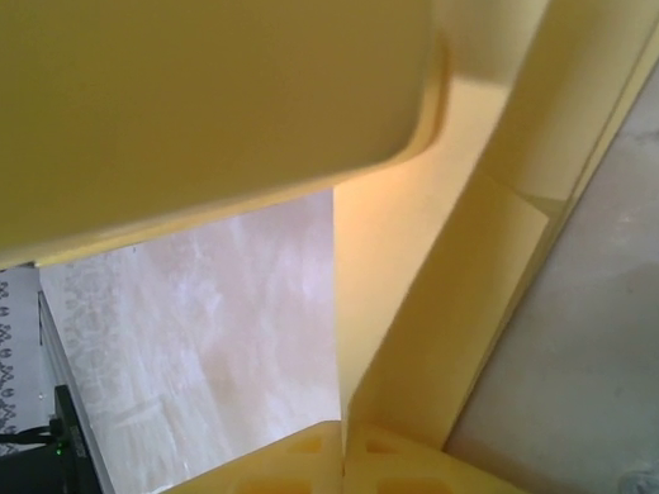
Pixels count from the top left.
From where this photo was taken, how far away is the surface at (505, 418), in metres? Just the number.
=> 0.072
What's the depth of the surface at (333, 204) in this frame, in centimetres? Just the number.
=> 9.9
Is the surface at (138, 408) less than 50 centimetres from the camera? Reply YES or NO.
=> YES
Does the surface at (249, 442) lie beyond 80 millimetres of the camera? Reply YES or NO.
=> YES
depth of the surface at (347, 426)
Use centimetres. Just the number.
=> 8.6
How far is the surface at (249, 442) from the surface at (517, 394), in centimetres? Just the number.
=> 9.6
